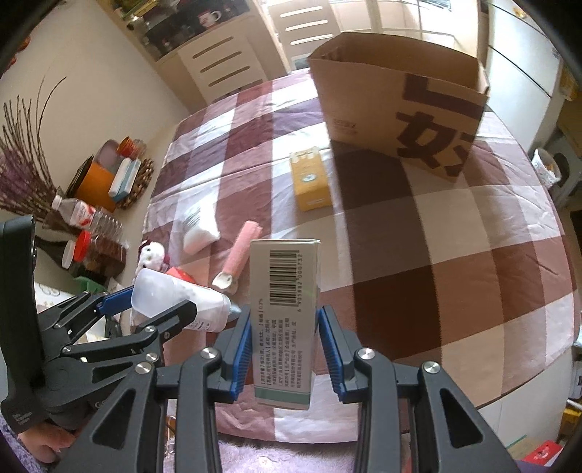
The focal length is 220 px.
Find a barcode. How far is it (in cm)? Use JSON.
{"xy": [283, 278], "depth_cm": 10.1}
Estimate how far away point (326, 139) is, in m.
0.357
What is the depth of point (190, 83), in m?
0.954
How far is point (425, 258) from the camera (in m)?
0.245
